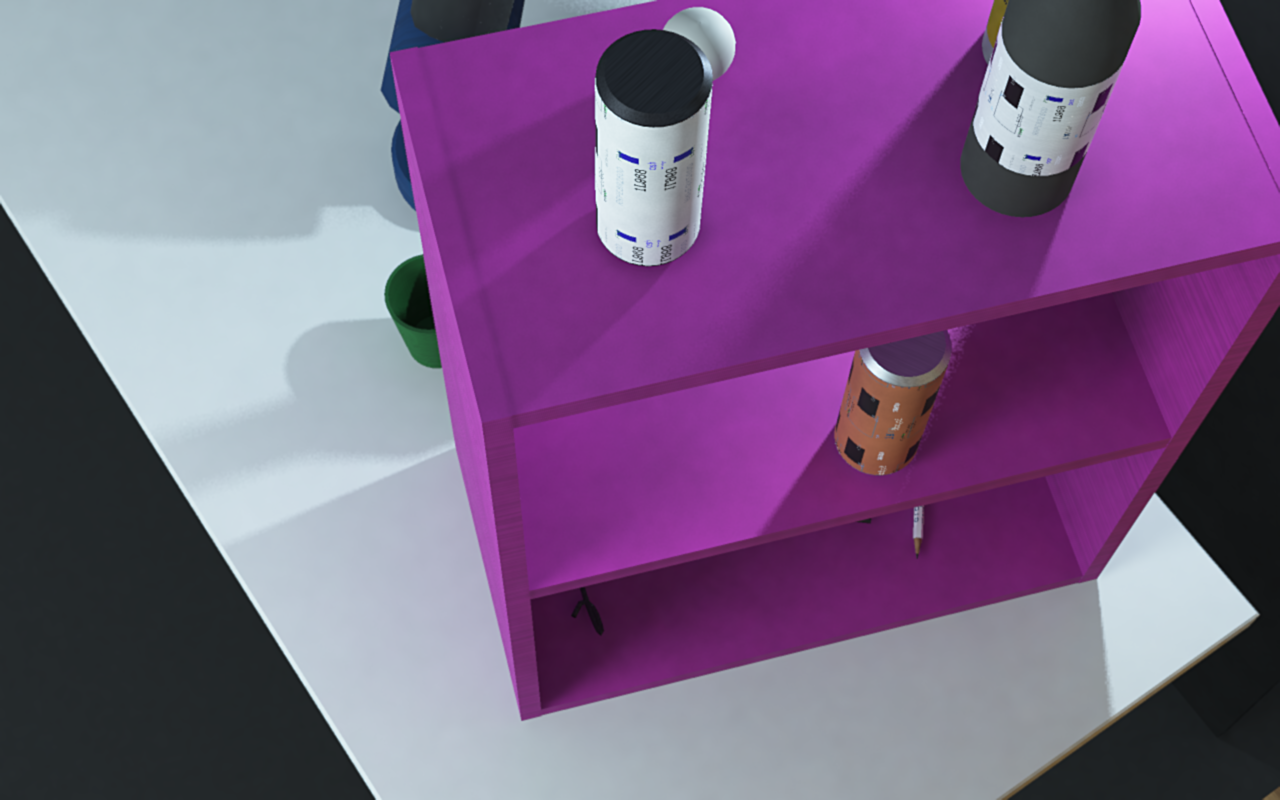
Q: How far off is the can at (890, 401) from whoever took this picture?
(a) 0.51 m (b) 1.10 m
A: b
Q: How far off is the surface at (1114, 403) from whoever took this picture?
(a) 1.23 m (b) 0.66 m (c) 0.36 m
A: a
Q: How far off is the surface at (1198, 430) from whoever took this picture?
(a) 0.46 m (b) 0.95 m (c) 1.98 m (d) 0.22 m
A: c
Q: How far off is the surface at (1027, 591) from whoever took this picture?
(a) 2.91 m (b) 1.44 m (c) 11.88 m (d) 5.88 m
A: b
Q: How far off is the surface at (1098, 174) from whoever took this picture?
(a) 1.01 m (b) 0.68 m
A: a
